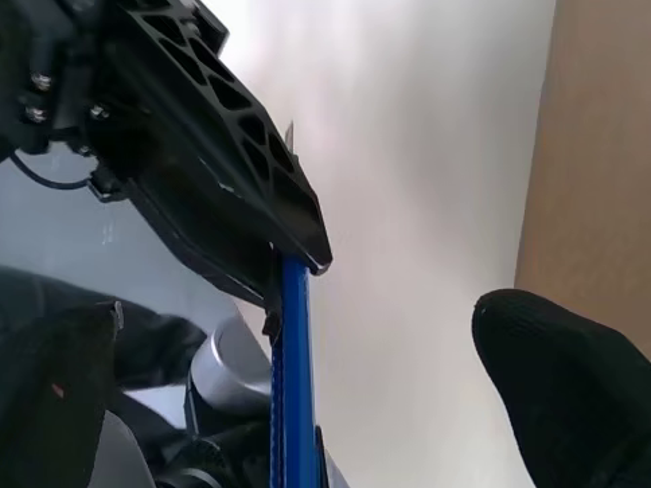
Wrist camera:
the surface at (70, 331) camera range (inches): 3
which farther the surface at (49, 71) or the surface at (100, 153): surface at (100, 153)
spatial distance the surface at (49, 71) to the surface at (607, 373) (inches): 5
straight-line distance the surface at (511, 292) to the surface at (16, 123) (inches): 5
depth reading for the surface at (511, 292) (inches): 4
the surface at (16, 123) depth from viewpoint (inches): 5
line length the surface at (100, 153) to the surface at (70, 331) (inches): 3
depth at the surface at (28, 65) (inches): 4
